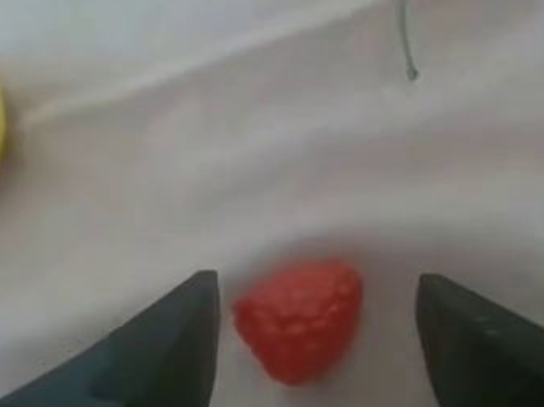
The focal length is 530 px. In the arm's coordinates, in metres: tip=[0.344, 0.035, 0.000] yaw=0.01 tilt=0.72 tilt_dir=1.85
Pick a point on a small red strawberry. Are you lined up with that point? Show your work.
Small red strawberry: pixel (301, 319)
Spot straight below the gripper: (324, 305)
Offset right in the image ≈ -0.004 m
Offset up in the image ≈ -0.003 m
Image right, in the arm's axes = (cos(yaw), sin(yaw)) = (cos(0.01), sin(0.01)) = (1.000, 0.010)
Image up, in the arm's axes = (-sin(yaw), cos(yaw)) = (-0.010, 1.000)
Move = offset right × image right + offset up × image up = -0.004 × (1.000, 0.010) + (-0.003) × (-0.010, 1.000) = (-0.004, -0.003) m
Goal = tip + move = (0.344, 0.035) + (-0.004, -0.003) = (0.340, 0.032) m
Distance to move = √((-0.004)² + (-0.003)²) = 0.005 m
Lined up (within 0.02 m)? 0.005 < 0.02, so yes
